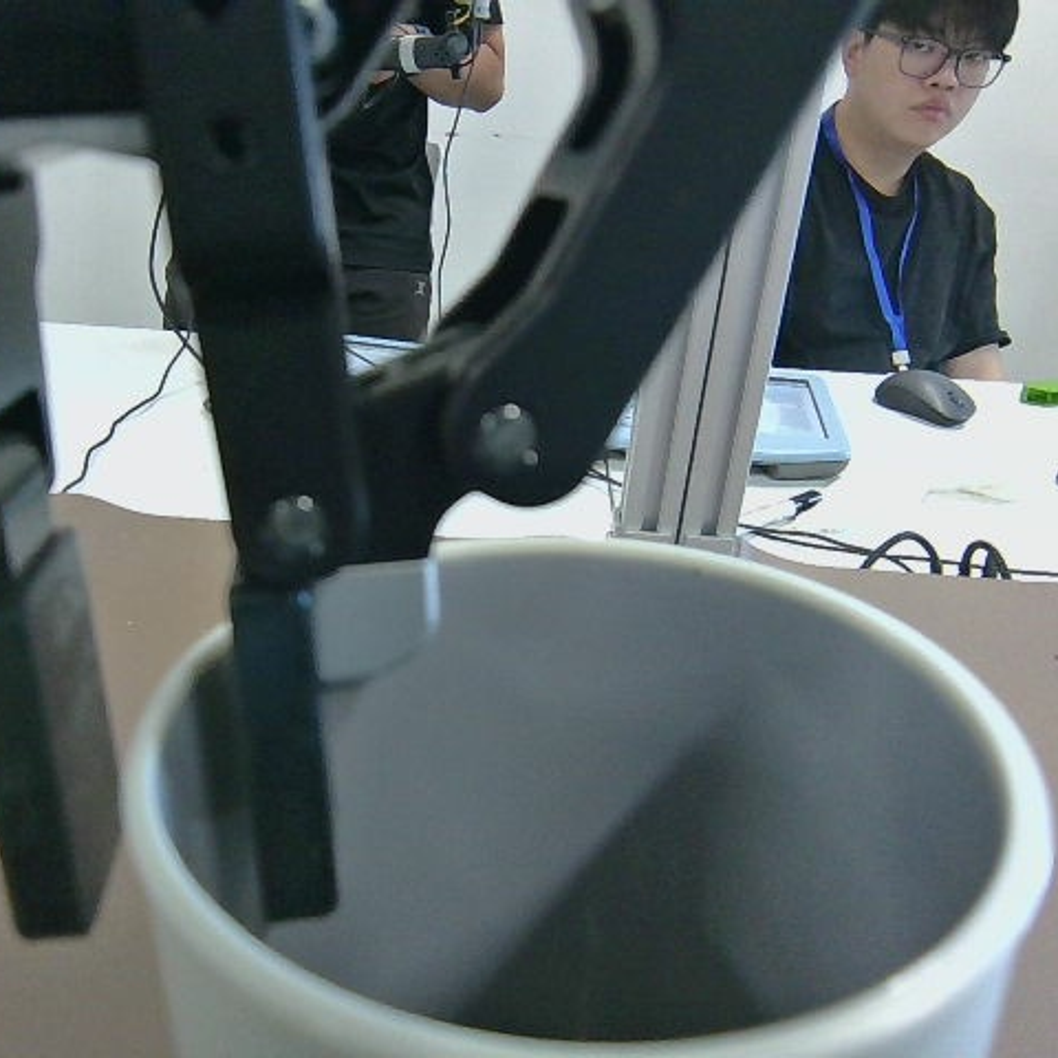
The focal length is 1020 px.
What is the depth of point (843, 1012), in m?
0.079
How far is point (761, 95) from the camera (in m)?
0.086
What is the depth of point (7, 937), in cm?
34.1
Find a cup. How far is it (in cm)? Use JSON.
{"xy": [675, 805], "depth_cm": 14.3}
